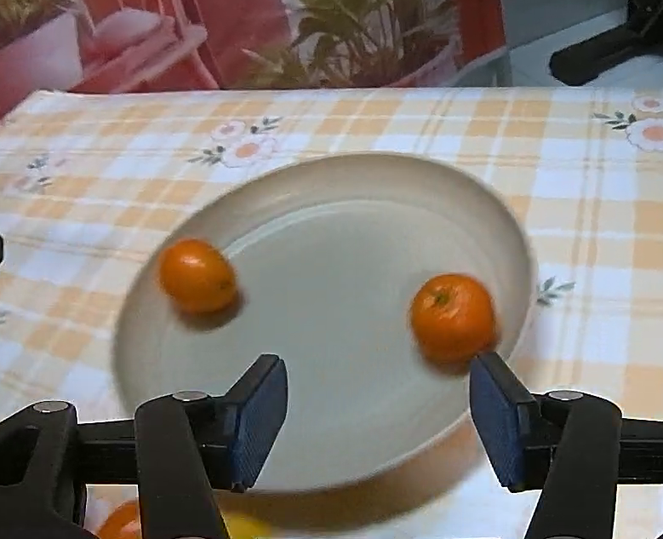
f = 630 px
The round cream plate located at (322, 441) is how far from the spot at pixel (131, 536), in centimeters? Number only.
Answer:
8.4
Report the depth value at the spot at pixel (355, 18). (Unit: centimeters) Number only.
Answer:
84.2
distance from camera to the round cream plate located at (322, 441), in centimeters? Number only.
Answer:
24.8
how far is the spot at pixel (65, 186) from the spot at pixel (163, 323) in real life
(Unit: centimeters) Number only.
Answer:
21.4
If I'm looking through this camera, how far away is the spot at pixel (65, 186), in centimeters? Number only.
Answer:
46.3
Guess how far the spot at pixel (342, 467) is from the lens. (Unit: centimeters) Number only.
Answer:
23.0
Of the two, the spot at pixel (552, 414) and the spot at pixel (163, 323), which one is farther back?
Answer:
spot at pixel (163, 323)
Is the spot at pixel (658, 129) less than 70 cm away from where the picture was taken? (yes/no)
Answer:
Yes.
